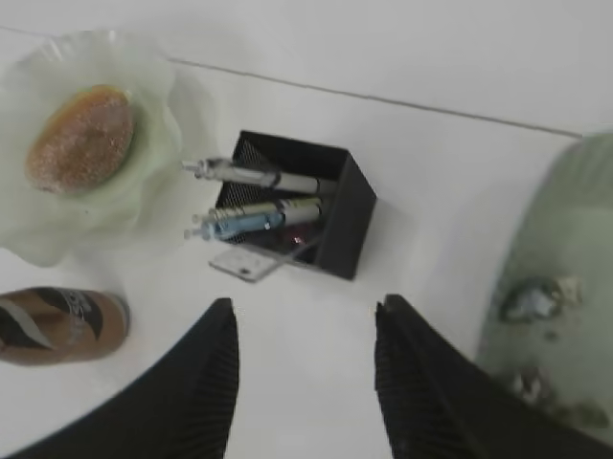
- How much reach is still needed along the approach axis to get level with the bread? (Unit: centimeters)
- Around 28.8cm
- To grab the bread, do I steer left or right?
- Left
